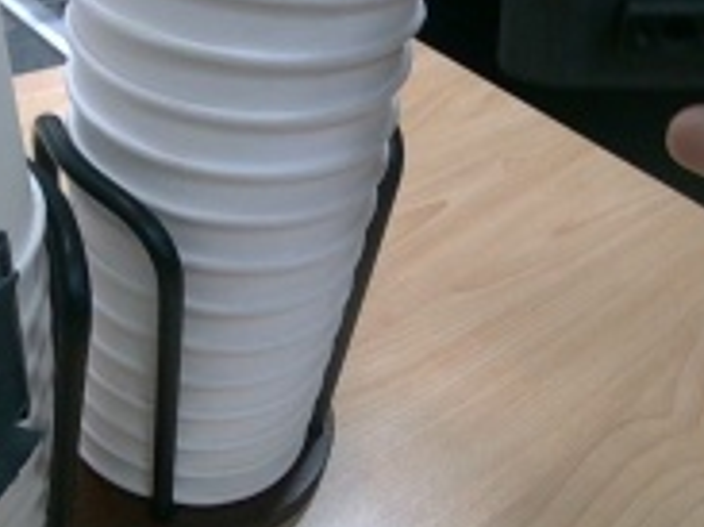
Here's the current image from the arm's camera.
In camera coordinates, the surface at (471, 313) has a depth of 39.3 centimetres.
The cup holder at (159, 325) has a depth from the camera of 20.7 centimetres.
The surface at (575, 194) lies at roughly 50.1 centimetres from the camera.
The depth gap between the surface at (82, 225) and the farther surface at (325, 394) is 8.0 centimetres.
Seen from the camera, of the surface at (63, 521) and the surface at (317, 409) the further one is the surface at (317, 409).
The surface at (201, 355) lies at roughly 22.5 centimetres from the camera.
